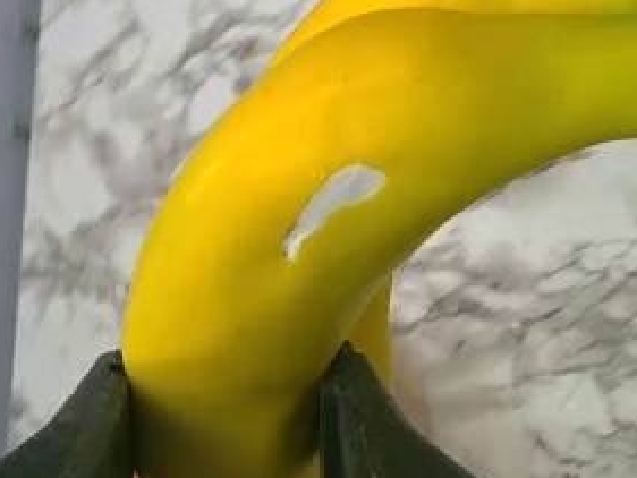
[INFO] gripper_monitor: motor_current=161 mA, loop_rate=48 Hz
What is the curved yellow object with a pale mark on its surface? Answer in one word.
Banana

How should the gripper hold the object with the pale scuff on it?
Gently but firmly, without scraping it

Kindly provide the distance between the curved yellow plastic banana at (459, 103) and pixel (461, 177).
0.9 cm

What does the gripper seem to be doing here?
It seems to be grasping a banana to pick it up or move it.

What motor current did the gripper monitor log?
The logged motor current was 161 mA.

